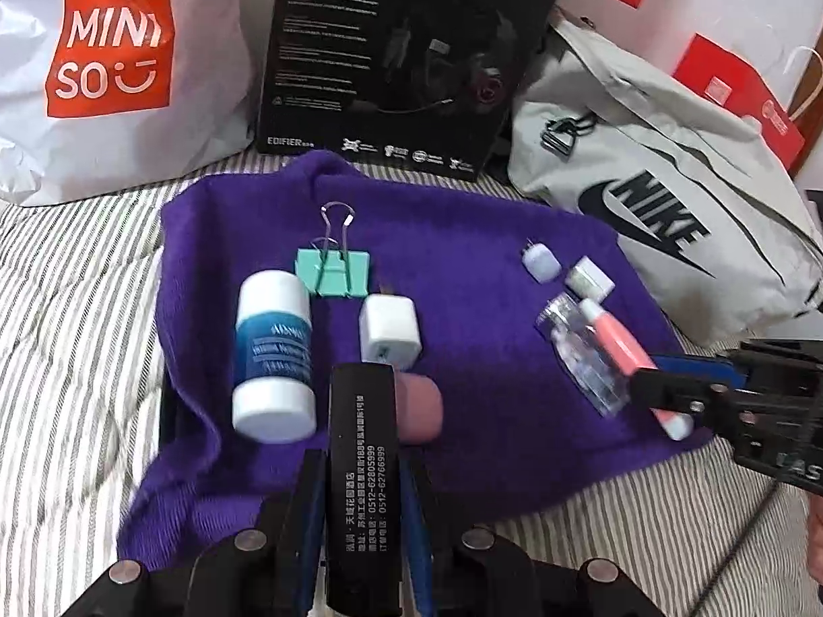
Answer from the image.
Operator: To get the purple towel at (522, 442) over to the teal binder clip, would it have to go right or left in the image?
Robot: Left
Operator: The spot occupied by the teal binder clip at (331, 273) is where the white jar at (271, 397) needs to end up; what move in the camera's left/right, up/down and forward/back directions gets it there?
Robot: Right 18 mm / up 64 mm / forward 74 mm
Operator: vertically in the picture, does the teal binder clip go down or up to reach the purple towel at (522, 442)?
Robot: Down
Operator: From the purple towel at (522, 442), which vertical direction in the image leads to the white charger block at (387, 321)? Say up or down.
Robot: Up
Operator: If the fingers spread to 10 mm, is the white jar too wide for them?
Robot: Yep
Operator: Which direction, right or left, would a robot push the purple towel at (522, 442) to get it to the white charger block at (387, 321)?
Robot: Left
